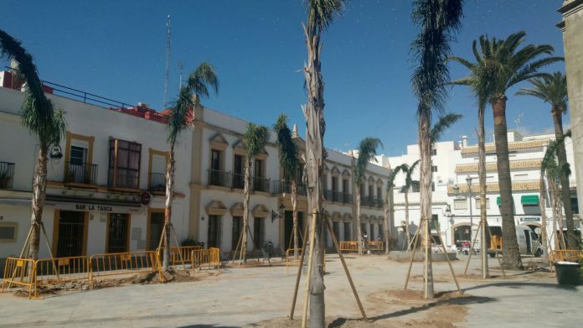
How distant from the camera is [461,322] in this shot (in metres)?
7.43

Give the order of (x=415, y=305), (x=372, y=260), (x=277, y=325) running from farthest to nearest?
(x=372, y=260) > (x=415, y=305) > (x=277, y=325)

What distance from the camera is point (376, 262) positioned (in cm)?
2282

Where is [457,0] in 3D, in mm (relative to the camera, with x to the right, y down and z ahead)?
(4206, -4134, 10522)

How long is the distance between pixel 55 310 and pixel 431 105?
392 inches

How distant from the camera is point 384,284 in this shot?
1317 cm

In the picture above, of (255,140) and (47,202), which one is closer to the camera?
(47,202)

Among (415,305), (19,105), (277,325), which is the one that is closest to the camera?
(277,325)

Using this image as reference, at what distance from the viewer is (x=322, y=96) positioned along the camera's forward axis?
7350 millimetres

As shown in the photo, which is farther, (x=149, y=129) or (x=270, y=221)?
(x=270, y=221)

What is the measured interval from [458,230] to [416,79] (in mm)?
38790

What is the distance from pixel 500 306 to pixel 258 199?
1979cm

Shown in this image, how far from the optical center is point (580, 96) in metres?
11.7

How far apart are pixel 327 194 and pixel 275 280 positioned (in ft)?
69.1

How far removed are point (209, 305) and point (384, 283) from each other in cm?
662

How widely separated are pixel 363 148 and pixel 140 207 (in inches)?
664

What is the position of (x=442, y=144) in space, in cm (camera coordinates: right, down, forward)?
(2060, -263, 5677)

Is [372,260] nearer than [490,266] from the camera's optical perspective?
No

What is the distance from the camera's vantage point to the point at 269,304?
9.34 meters

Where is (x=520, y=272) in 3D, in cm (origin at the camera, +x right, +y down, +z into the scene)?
(912, 430, 1666)

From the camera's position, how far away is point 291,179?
24307mm

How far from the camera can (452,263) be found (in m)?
22.8

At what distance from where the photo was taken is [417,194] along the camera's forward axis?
51944 mm
